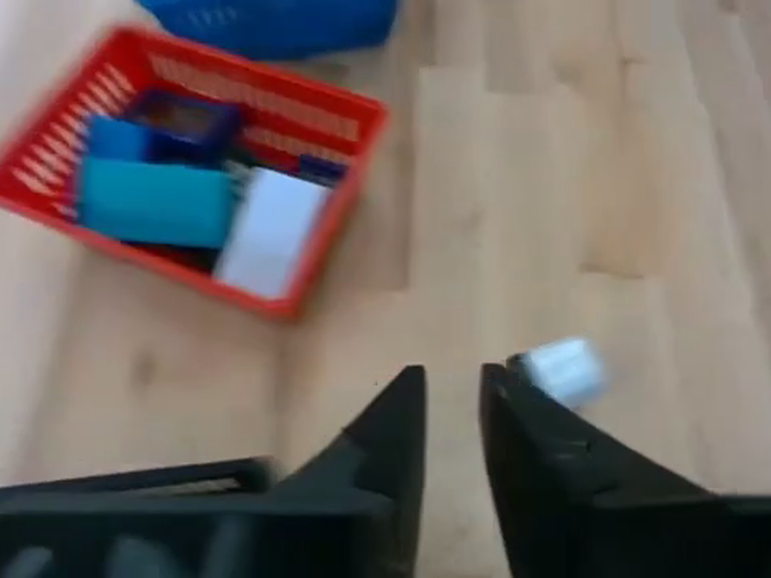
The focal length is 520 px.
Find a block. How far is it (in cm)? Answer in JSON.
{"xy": [562, 368], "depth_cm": 22.5}
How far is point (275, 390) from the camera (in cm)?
24.7
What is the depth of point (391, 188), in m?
0.29
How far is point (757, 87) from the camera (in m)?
0.33
